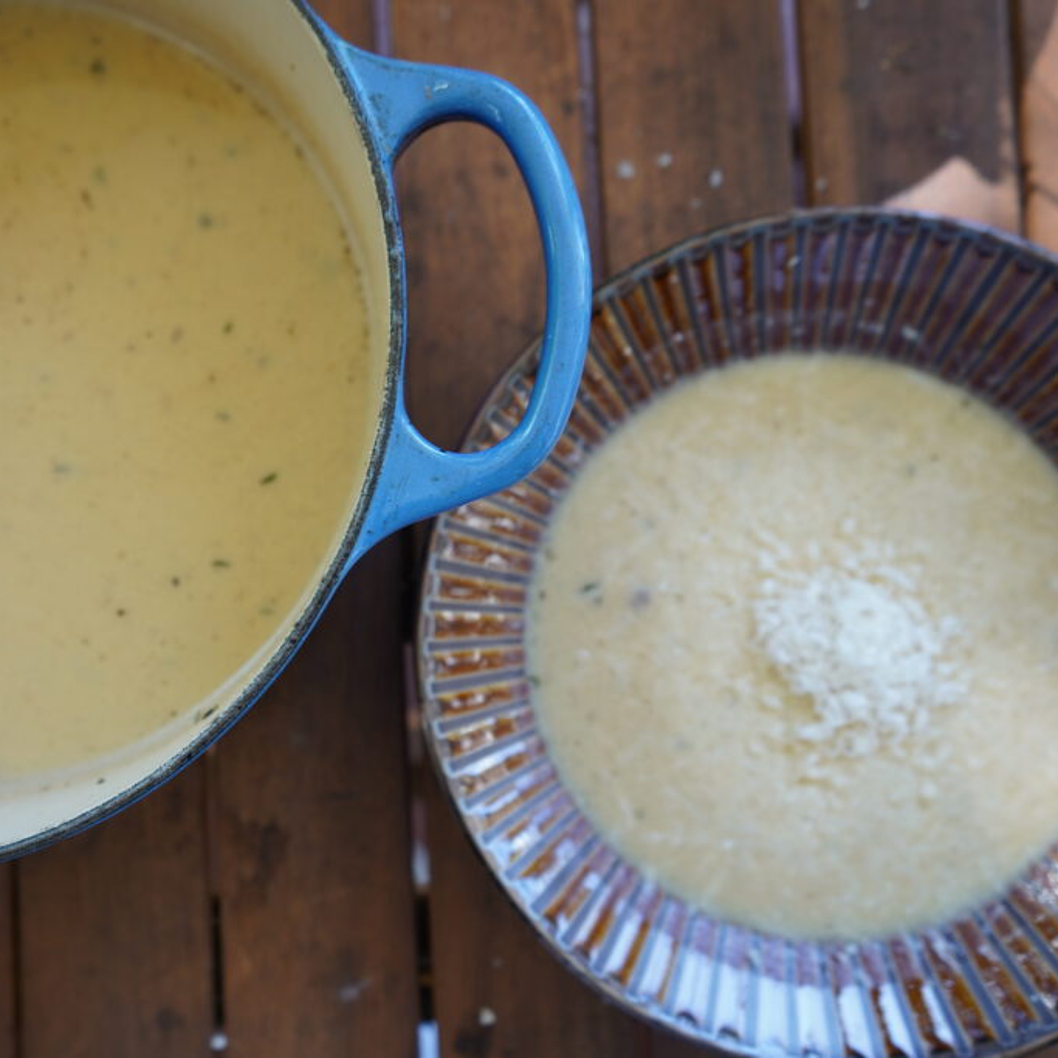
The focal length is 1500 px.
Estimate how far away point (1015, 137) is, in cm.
46.2
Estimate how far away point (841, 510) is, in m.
0.43
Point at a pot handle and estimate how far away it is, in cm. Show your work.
Location: (564, 265)
Opposite edges: (479, 75), (484, 493)
Size in the image = √((484 - 479)² + (493 - 75)²) = 418 px
Actual size ≈ 9.8 cm
Distance from the camera = focal length · actual size / size in the image = 1500 · 9.8 / 418 = 35.2 cm
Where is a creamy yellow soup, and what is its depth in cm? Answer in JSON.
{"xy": [827, 646], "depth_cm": 42.2}
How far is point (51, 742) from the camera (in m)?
0.41
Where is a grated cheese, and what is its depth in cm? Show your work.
Location: (857, 651)
Opposite edges: (770, 558), (924, 730)
Size in the image = √((924 - 770)² + (730 - 558)²) = 231 px
Actual size ≈ 6.5 cm
Distance from the camera = focal length · actual size / size in the image = 1500 · 6.5 / 231 = 42.2 cm
